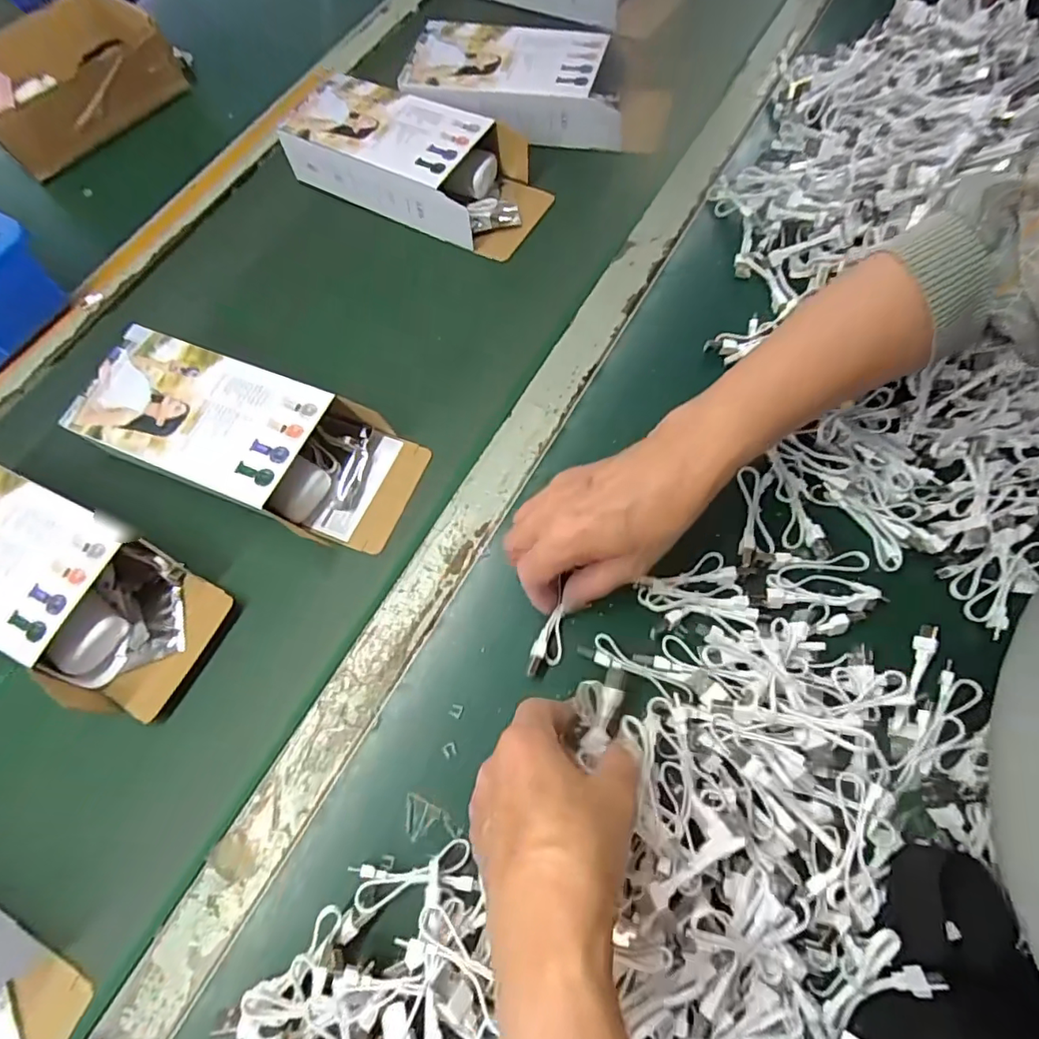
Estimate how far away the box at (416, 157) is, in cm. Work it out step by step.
Opposite edges: (293, 109), (545, 213)
Actual size ≈ 26.1 cm
Size in pixels = √((545 - 293)² + (213 - 109)²) = 273 px
Focal length ≈ 550 px
Depth = focal length · actual size / size in pixels = 550 · 26.1 / 273 = 52.6 cm
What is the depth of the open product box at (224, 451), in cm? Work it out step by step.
Opposite edges: (98, 366), (407, 504)
Actual size ≈ 25.5 cm
Size in pixels = √((407 - 98)² + (504 - 366)²) = 338 px
Depth = focal length · actual size / size in pixels = 550 · 25.5 / 338 = 41.5 cm
